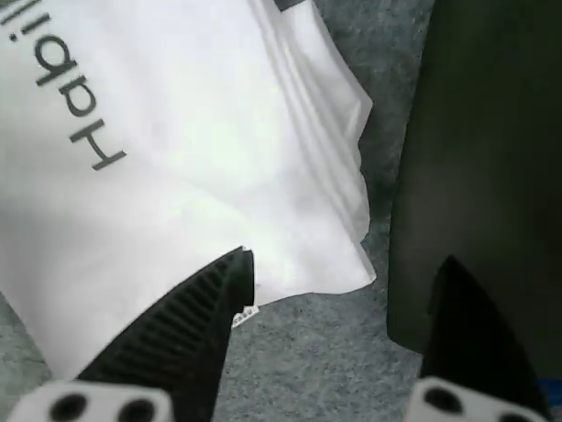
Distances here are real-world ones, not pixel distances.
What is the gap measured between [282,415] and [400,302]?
10.4cm

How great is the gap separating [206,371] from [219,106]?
103 millimetres

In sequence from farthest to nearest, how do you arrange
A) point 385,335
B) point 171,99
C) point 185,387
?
point 385,335, point 171,99, point 185,387

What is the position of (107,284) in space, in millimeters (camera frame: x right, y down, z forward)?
(-83, 35, 201)

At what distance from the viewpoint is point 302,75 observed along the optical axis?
153 mm

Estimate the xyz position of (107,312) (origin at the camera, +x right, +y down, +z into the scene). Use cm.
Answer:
(-8.5, 5.0, 20.6)

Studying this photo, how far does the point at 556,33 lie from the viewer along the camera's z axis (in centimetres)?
12.9

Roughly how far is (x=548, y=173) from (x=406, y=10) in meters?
0.08

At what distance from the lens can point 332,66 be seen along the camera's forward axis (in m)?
0.16

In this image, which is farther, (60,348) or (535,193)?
(60,348)

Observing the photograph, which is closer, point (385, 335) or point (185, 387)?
point (185, 387)

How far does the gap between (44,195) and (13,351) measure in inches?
4.12

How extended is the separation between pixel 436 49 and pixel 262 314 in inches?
5.50

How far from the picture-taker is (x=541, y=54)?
0.435 ft

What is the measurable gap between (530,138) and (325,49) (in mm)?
78

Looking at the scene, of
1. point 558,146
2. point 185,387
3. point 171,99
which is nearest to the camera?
point 185,387

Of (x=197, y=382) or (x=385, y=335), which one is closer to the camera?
(x=197, y=382)

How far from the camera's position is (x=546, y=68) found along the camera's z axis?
0.13 metres

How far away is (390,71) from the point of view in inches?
6.25

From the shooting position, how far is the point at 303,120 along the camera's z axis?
158 millimetres

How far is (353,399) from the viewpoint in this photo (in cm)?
22.6

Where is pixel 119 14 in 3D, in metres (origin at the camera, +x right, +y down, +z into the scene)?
(-0.059, -0.072, 0.151)

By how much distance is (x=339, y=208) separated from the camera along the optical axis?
0.553ft
